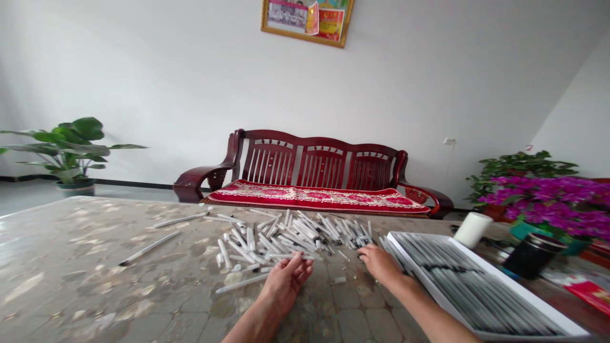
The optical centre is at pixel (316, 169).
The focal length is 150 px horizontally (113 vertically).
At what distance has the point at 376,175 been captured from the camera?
5.186ft

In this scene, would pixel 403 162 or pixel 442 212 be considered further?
pixel 403 162

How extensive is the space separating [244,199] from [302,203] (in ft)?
1.206

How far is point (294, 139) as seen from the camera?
1429mm

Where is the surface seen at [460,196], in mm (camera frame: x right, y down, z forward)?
(1880, 469, 1959)

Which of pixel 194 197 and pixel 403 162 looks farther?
pixel 403 162

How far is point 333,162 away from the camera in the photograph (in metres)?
1.491

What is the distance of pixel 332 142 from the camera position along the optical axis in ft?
4.869

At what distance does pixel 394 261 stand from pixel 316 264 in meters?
0.198

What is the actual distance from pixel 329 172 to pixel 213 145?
3.833 feet

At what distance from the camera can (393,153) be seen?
1604 millimetres

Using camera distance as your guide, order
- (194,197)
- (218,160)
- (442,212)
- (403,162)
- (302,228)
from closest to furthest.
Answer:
(302,228) < (194,197) < (442,212) < (218,160) < (403,162)

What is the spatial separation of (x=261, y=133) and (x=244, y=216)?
1.101 metres

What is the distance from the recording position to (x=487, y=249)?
59.6 centimetres

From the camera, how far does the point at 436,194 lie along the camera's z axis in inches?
44.94

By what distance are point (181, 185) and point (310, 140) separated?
1028mm

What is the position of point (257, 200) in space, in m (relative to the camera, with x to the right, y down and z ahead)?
(-0.373, 0.259, 0.949)

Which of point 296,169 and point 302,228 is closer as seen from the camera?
point 302,228

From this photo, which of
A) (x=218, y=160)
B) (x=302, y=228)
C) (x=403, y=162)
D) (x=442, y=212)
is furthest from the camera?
(x=403, y=162)

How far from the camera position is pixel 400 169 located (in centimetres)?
159.5

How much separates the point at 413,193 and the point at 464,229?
2.824 ft

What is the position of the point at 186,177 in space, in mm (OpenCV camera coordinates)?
(-758, 58, 873)

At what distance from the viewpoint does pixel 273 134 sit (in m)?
1.418
